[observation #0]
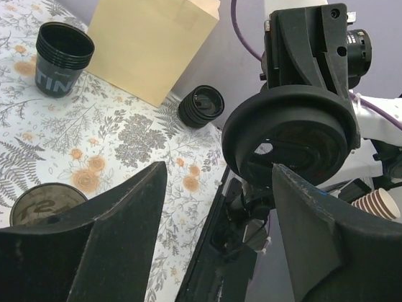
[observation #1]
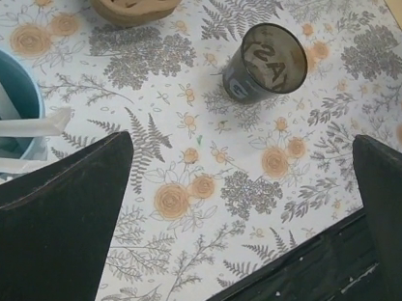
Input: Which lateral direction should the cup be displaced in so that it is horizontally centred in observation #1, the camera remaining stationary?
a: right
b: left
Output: b
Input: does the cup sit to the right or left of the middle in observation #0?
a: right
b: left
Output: b
